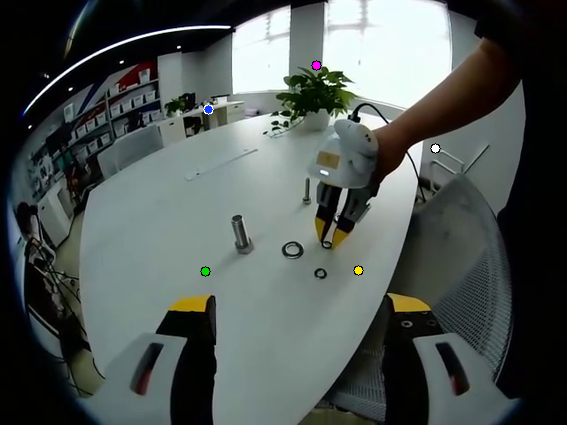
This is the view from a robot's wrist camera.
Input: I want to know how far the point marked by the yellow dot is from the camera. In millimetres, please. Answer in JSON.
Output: {"estimate_mm": 269}
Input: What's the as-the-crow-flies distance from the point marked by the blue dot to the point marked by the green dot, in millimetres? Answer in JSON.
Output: {"estimate_mm": 3212}
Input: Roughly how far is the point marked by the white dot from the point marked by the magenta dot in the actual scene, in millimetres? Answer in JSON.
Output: {"estimate_mm": 2209}
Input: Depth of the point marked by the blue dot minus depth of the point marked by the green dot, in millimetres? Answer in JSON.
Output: {"estimate_mm": 2260}
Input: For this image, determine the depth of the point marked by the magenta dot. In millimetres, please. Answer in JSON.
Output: {"estimate_mm": 2286}
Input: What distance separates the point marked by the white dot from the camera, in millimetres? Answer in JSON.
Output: {"estimate_mm": 1859}
